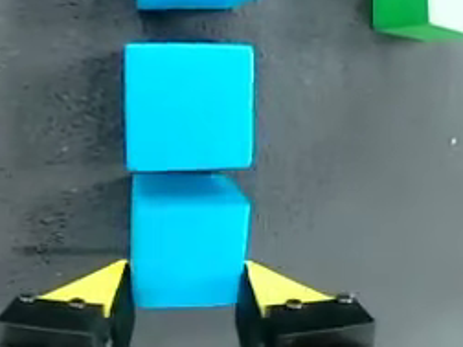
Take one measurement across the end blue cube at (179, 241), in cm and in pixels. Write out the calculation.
True span ~ 3.0 cm
Opposite edges: (131, 241), (248, 241)
Apparent span = 248 - 131 = 117 px
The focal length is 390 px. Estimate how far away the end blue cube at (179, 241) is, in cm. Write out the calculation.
Distance from the camera = focal length * true span / apparent span = 390 * 3.0 / 117 = 10.0 cm
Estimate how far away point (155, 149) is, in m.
0.089
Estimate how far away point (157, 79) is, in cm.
8.7
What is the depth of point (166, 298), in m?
0.095
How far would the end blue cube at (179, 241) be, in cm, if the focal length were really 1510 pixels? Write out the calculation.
Distance from the camera = focal length * true span / apparent span = 1510 * 3.0 / 117 = 38.7 cm
